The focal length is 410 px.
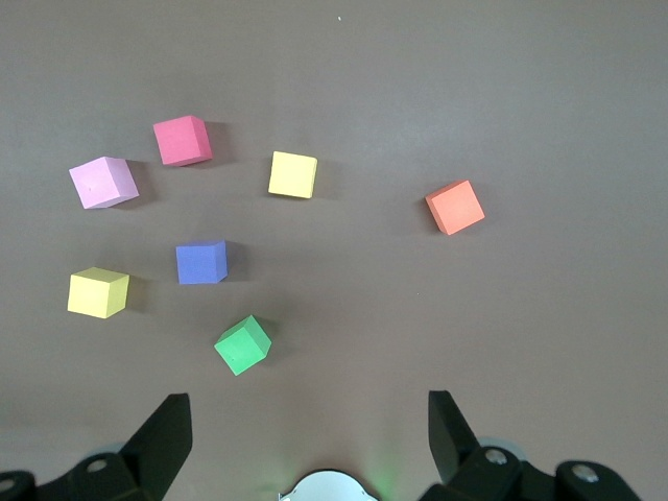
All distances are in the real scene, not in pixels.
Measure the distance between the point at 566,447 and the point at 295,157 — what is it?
27.32 inches

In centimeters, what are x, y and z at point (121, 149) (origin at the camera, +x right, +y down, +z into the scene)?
(-34.8, -16.6, 64.9)

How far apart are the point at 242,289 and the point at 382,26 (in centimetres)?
47.2

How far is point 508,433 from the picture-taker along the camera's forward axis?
0.719 m

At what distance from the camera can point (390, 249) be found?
2.191 feet

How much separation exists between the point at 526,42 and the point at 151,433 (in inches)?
27.78

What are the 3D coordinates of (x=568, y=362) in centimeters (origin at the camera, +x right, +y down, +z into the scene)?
(40.2, 19.2, 69.4)

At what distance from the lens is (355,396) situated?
0.712 metres

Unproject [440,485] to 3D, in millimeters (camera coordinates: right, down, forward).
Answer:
(22, 50, 86)

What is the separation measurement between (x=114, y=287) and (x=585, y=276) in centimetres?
76.9

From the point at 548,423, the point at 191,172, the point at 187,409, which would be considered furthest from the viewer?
the point at 548,423

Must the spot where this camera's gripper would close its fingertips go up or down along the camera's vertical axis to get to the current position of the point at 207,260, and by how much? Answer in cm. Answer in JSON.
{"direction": "up", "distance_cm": 4.7}

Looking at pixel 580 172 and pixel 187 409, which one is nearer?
pixel 187 409

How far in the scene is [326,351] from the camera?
0.699 m

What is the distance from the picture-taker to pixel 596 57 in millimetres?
610

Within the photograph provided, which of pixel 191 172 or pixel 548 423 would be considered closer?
pixel 191 172

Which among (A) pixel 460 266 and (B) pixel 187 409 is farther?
(A) pixel 460 266

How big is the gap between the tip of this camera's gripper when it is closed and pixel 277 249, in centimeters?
52.0

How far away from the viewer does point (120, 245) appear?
675 mm

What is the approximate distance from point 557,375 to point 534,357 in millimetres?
54

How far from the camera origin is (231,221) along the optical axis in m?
0.665

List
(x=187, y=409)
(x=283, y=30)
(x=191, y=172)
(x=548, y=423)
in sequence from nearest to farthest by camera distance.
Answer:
(x=187, y=409) < (x=283, y=30) < (x=191, y=172) < (x=548, y=423)

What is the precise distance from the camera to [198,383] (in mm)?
714

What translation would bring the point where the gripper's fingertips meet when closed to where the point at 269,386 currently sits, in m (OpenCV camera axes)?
(-0.107, 0.178, 0.549)

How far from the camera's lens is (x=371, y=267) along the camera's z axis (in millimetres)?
673

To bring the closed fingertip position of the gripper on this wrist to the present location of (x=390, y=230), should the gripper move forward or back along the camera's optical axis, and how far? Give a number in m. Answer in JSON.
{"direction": "forward", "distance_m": 0.498}

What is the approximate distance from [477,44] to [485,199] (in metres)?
0.237
